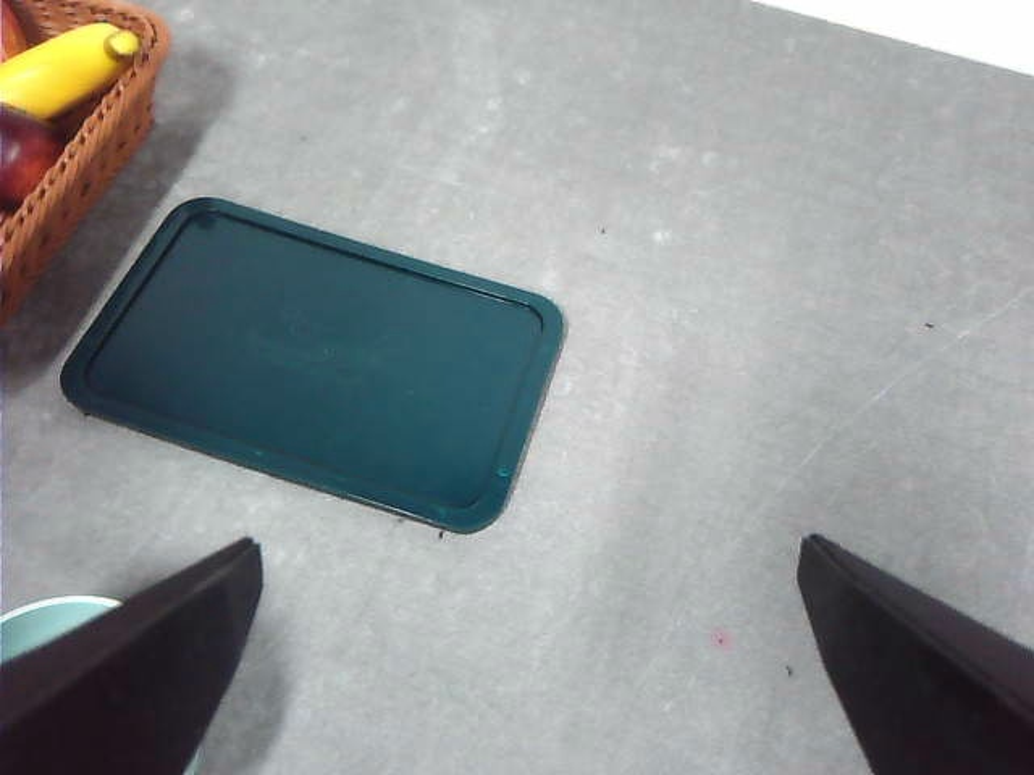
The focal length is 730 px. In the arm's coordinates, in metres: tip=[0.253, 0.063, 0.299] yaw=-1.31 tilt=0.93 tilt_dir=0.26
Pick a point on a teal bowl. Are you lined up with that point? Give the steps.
Teal bowl: pixel (37, 622)
Going straight down, the gripper lands at: (521, 743)
Offset right in the picture ≈ -0.216 m
Offset up in the picture ≈ 0.039 m
Picture right, in the arm's axes = (cos(yaw), sin(yaw)) = (cos(-1.31), sin(-1.31)) = (0.258, -0.966)
Picture up, in the arm's axes = (-sin(yaw), cos(yaw)) = (0.966, 0.258)
Move = offset right × picture right + offset up × picture up = -0.216 × (0.258, -0.966) + 0.039 × (0.966, 0.258) = (-0.018, 0.219) m
New position = tip + move = (0.253, 0.063) + (-0.018, 0.219) = (0.235, 0.282) m
Length of the move = √((-0.018)² + 0.219²) = 0.220 m
Lined up (within 0.02 m)? 0.220 ≥ 0.02, so no
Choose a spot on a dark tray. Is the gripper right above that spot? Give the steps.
Dark tray: pixel (267, 343)
Going straight down, the gripper lands at: (521, 743)
Offset right in the picture ≈ -0.158 m
Offset up in the picture ≈ 0.214 m
Picture right, in the arm's axes = (cos(yaw), sin(yaw)) = (cos(-1.31), sin(-1.31)) = (0.258, -0.966)
Picture up, in the arm's axes = (-sin(yaw), cos(yaw)) = (0.966, 0.258)
Move = offset right × picture right + offset up × picture up = -0.158 × (0.258, -0.966) + 0.214 × (0.966, 0.258) = (0.166, 0.208) m
New position = tip + move = (0.253, 0.063) + (0.166, 0.208) = (0.419, 0.271) m
Length of the move = √(0.166² + 0.208²) = 0.266 m
Lined up (within 0.02 m)? 0.266 ≥ 0.02, so no
